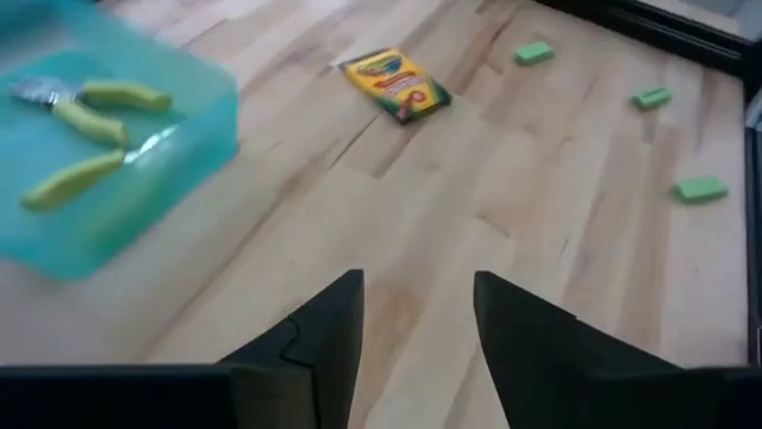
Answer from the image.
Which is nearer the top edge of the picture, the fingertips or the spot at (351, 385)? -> The fingertips
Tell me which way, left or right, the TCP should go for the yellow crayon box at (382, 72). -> Left
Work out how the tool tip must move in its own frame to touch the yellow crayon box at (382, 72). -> Left: 1.3 cm; up: 6.2 cm; forward: 34.7 cm
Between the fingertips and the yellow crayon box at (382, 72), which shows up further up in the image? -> The yellow crayon box at (382, 72)
